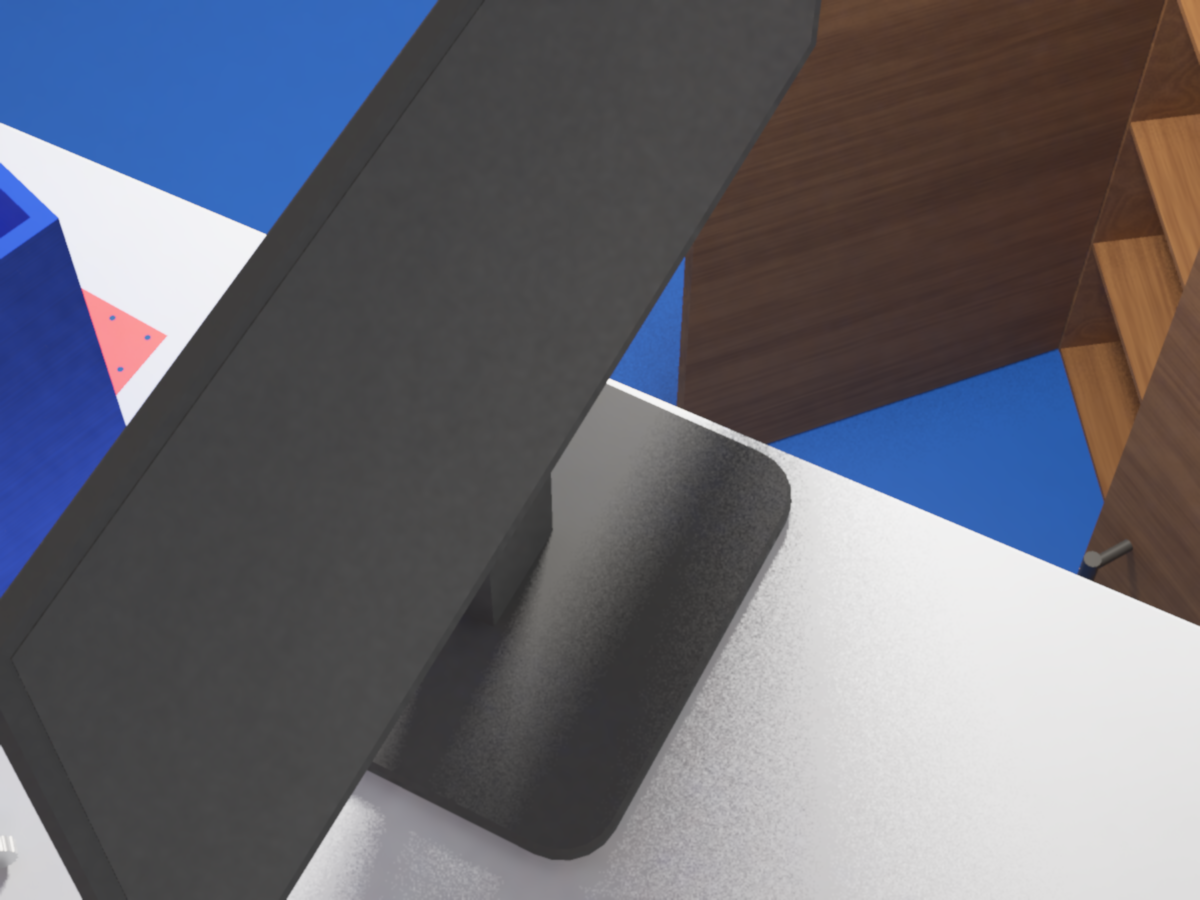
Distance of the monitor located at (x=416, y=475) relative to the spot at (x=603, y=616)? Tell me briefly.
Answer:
Looks like 24.7 cm.
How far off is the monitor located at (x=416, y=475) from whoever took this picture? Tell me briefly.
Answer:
I'd say 83.6 cm.
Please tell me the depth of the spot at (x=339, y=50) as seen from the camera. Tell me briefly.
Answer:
Estimated at 224.9 cm.
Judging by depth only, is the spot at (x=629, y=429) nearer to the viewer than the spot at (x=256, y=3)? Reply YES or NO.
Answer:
YES.
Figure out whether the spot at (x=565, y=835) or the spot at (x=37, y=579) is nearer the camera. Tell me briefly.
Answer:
The spot at (x=37, y=579) is nearer.
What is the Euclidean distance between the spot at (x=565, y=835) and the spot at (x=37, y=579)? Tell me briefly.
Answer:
It's about 45.1 cm.
